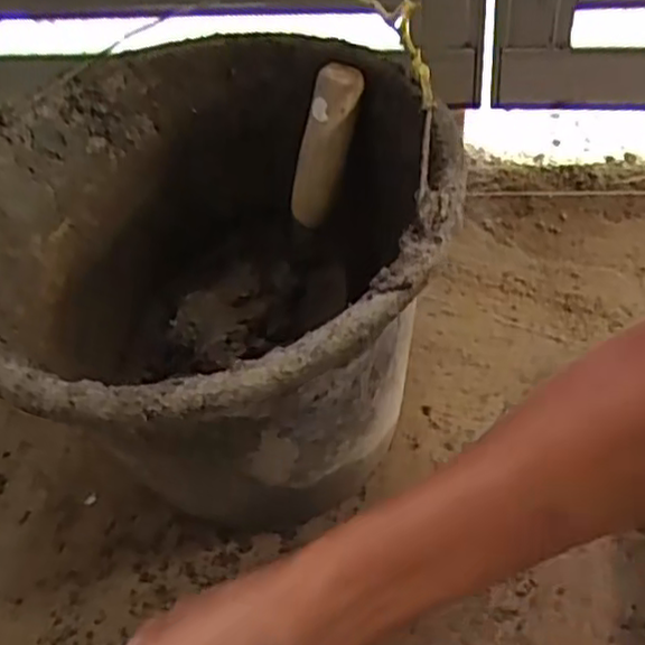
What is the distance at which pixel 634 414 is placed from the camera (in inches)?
14.04

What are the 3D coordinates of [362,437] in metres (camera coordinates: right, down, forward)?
(0.029, 0.082, 0.545)

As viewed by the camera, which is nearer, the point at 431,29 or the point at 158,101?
the point at 158,101

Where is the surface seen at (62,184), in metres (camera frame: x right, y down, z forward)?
(-0.189, -0.101, 0.575)

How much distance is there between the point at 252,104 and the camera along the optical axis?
1.993 feet

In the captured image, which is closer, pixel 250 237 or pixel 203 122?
pixel 203 122

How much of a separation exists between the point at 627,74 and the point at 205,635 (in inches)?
26.84

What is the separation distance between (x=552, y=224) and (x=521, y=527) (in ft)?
1.55

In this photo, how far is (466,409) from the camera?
2.130ft

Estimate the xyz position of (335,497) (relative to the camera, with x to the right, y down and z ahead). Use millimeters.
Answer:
(11, 139, 610)

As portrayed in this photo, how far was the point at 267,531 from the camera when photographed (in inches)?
23.76

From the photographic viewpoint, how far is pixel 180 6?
0.81 m

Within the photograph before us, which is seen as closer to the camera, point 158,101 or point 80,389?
point 80,389

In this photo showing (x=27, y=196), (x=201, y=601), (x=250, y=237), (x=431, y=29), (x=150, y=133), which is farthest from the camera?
(x=431, y=29)

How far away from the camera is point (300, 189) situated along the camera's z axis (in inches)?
22.08

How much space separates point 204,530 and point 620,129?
1.991ft

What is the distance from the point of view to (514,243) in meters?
0.76

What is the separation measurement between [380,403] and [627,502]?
208 mm

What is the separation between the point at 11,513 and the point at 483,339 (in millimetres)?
426

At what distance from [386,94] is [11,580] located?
46.2 cm

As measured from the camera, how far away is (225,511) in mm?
599

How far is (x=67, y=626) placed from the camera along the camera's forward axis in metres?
0.57

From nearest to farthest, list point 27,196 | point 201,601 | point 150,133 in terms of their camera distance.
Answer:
point 201,601
point 27,196
point 150,133
